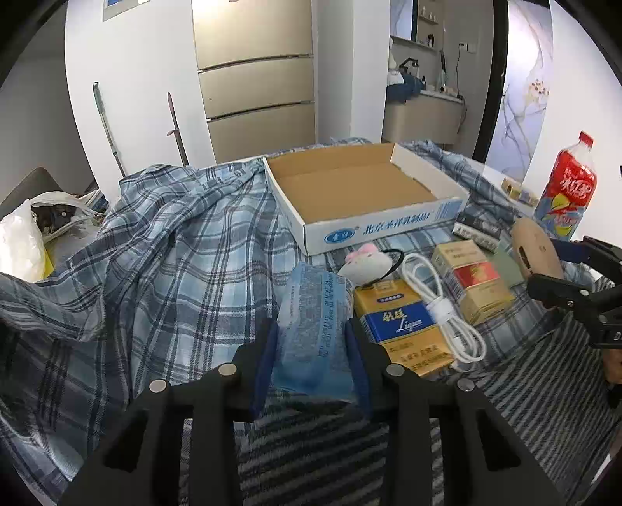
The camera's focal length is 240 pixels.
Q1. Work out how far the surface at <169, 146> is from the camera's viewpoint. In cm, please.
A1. 123.3 cm

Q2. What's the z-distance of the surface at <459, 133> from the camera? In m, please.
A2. 1.591 m

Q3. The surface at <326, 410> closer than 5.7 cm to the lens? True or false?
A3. false

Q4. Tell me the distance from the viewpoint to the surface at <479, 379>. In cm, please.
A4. 12.2 cm

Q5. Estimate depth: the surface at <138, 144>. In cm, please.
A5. 111.1 cm

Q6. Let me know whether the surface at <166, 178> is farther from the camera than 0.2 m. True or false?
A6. true

